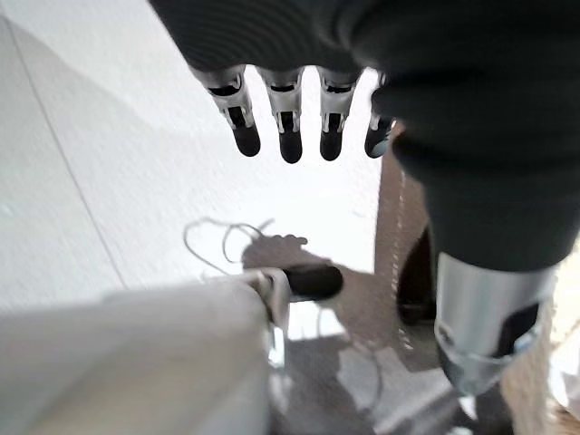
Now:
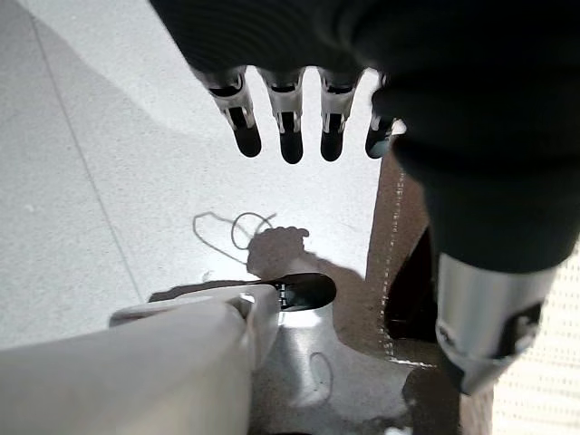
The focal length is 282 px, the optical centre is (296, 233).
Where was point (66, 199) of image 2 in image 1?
[46, 200]
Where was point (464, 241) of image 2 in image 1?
on the gripper
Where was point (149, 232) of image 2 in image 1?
[138, 230]
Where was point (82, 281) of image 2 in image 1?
[66, 286]
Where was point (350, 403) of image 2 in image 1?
[366, 399]
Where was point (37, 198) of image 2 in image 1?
[15, 200]
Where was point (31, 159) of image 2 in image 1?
[8, 161]
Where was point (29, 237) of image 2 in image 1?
[6, 243]
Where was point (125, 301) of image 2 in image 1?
hidden
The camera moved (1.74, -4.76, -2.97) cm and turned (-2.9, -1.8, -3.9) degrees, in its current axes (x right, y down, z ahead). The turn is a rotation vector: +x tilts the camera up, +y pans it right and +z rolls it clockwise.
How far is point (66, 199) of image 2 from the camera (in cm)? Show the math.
Match in image 1: (46, 200)
Lens distortion: small
With the camera's turn undone = (46, 200) rotated by (2.9, 1.8, 3.9) degrees = (63, 170)
Parallax in y = 170 - 199 = -29 px
Pixels from centre = 170 - 233 = -63 px
Depth = (focal length * move down - pixels from centre * move ahead) / parallax = (282 * (-4.76) - (-63) * (-2.97)) / (-29) = (-1342.32 - 187.11) / (-29) = -1529.43 / (-29) = 52.7 cm
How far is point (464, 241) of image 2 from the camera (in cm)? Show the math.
Match in image 1: it moves with the camera, so can't triangulate
Depth by eye: about 6.7 cm
